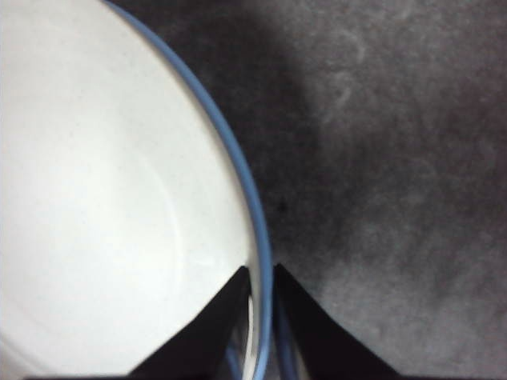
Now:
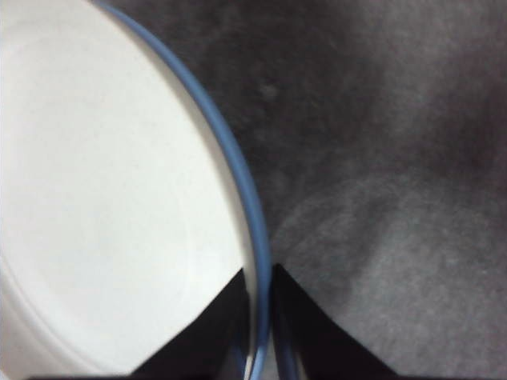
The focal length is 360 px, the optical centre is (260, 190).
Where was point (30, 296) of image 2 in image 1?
out of view
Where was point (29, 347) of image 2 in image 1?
out of view
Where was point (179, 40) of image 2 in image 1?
out of view
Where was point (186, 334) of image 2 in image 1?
on the gripper
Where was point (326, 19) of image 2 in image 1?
out of view
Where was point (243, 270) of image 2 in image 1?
moved
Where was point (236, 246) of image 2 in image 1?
moved
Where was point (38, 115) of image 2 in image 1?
out of view
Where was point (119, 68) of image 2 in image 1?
out of view
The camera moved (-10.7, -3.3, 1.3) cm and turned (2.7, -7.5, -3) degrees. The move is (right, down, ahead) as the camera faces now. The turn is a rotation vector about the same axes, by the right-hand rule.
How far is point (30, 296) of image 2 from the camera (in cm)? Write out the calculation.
In image 1: out of view, so can't triangulate
Depth by eye ~ 19.6 cm
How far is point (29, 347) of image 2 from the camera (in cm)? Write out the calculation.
In image 1: out of view, so can't triangulate
Depth by eye ~ 19.8 cm
